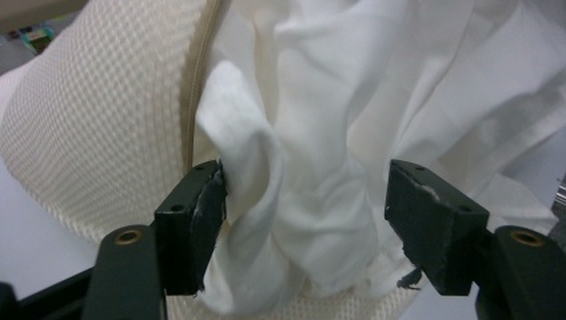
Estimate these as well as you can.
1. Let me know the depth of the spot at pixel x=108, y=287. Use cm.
5.3
